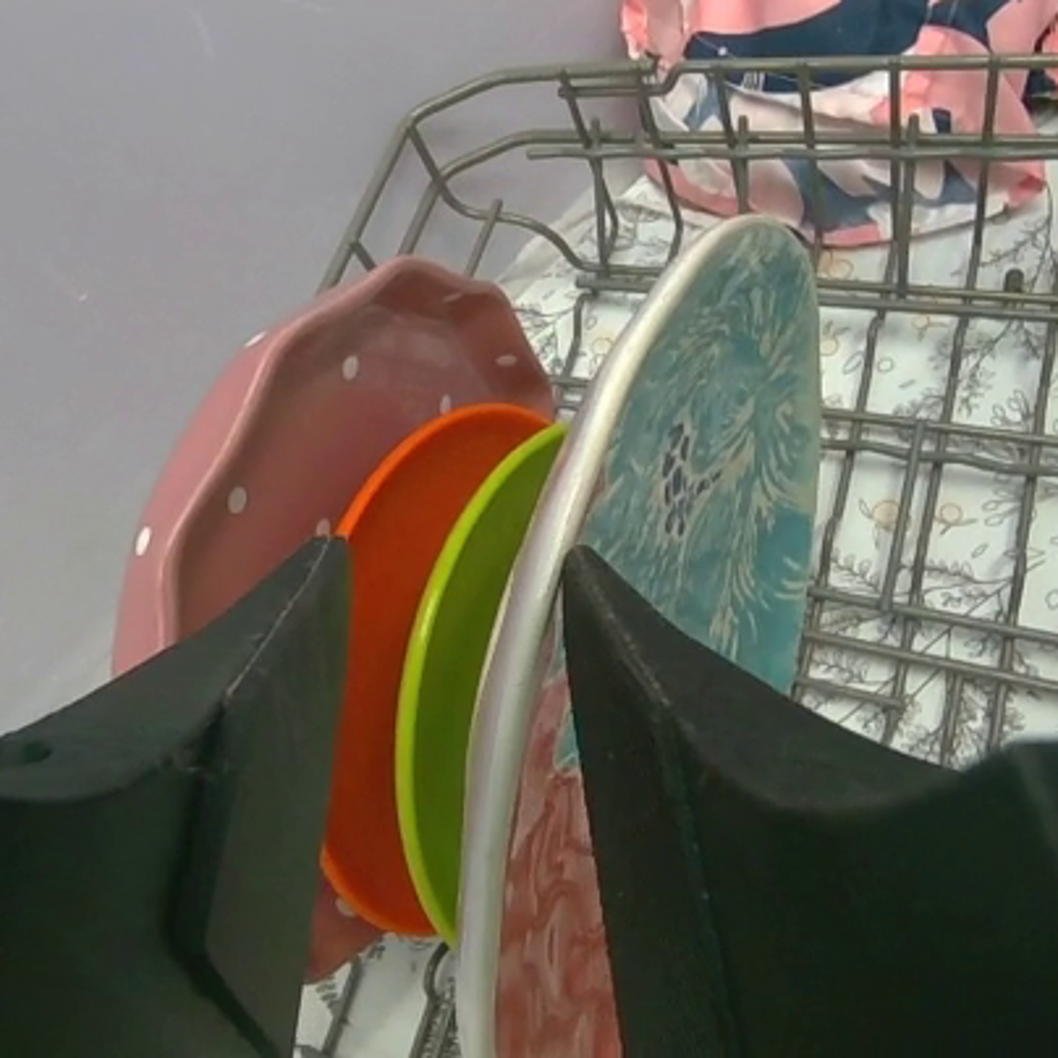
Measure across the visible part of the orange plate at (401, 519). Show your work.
Physical span ≈ 12.6 cm
Edges: (347, 900), (458, 410)
Apparent span = √((458 - 347)² + (900 - 410)²) = 502 px
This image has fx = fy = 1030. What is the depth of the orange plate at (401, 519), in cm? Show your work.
Depth = focal length · physical span / apparent span = 1030 · 12.6 / 502 = 25.9 cm
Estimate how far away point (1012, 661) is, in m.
0.32
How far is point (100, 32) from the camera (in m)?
0.31
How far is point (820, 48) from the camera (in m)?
0.39
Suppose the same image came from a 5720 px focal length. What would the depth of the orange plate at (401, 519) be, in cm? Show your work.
Depth = focal length · physical span / apparent span = 5720 · 12.6 / 502 = 143.6 cm
